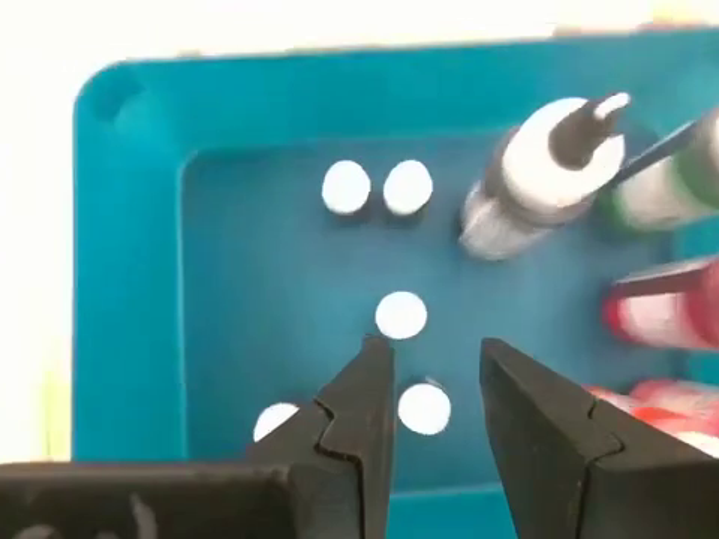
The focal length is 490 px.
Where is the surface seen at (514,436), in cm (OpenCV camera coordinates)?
(2.7, 2.9, 8.2)

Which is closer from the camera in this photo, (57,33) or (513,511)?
(513,511)

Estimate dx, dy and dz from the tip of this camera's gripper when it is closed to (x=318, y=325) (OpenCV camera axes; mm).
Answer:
(-36, 6, 114)

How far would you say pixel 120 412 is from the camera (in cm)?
17.9

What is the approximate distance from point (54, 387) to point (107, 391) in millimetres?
74

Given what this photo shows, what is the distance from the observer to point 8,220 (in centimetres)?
23.9

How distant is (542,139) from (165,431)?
0.18m

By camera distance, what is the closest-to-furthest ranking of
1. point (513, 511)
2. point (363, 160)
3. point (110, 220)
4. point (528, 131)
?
point (513, 511) → point (528, 131) → point (110, 220) → point (363, 160)

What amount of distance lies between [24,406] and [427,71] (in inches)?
8.98

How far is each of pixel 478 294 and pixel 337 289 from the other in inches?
2.52

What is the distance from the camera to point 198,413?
8.65 inches

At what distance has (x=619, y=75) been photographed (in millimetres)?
187

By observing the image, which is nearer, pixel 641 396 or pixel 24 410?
pixel 641 396

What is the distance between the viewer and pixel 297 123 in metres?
0.22

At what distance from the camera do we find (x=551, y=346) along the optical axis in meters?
0.21

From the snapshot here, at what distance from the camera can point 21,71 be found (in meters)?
0.25

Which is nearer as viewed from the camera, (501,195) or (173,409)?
(501,195)

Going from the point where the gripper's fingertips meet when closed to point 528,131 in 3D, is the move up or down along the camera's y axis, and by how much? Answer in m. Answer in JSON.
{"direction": "up", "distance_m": 0.059}

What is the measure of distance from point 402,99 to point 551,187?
0.09 m

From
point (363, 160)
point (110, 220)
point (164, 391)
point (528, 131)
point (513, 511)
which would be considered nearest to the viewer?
point (513, 511)

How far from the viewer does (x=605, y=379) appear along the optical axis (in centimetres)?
21.0

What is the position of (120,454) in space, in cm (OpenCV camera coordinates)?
(-8.4, 6.6, 17.7)

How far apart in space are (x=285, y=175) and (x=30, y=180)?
122mm

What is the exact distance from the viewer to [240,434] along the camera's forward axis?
8.60 inches

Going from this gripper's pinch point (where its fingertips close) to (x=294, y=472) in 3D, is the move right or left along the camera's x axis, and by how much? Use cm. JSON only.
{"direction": "left", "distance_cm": 2.2}

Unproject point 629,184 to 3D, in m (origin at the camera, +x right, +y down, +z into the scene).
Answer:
(0.112, -0.035, 0.193)

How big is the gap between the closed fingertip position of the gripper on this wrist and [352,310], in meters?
0.12
